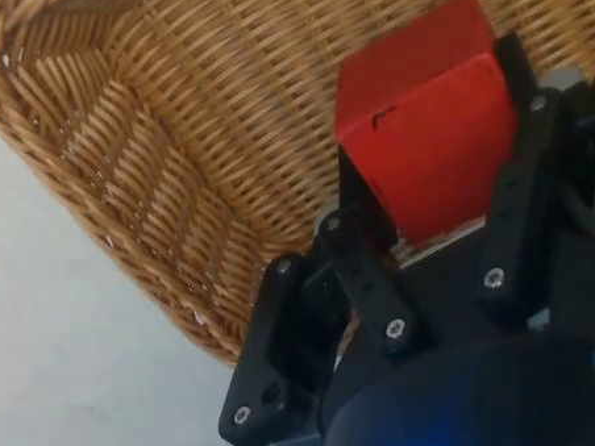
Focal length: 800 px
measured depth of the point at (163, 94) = 33.9 cm.
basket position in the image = (148, 153)
